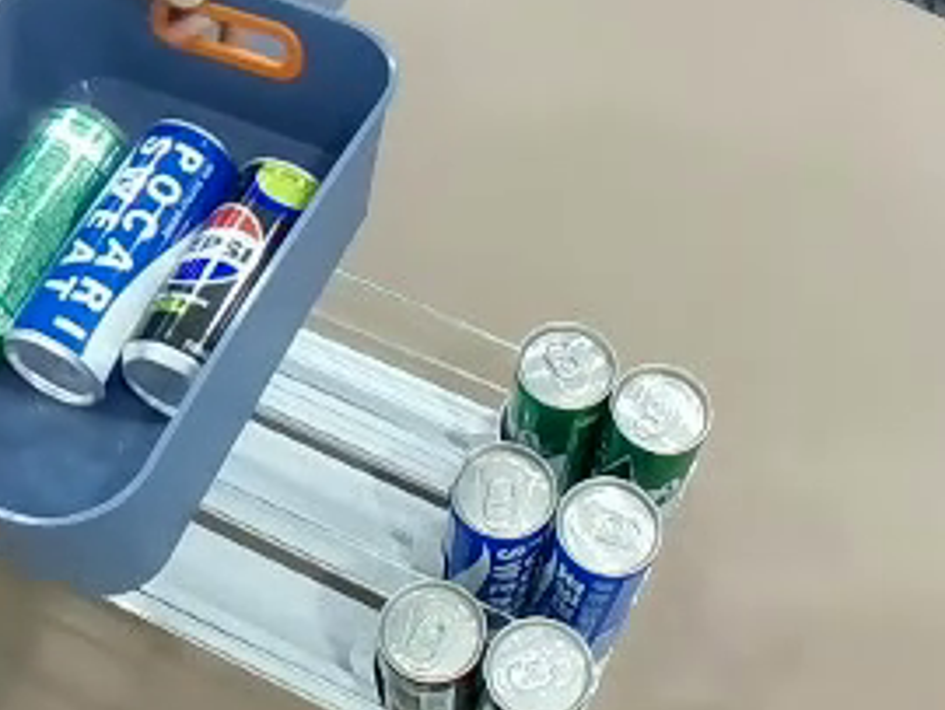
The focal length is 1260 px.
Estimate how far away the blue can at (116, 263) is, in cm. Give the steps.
True size ≈ 14.9 cm
Endpoints: (38, 390), (199, 131)
Size in the image = √((199 − 38)² + (390 − 131)²) = 305 px
Distance from the camera = focal length × true size ÷ size in the image = 1260 × 14.9 ÷ 305 = 61.6 cm
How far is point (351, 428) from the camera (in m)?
0.769
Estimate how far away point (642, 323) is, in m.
0.792
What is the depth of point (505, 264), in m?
0.815
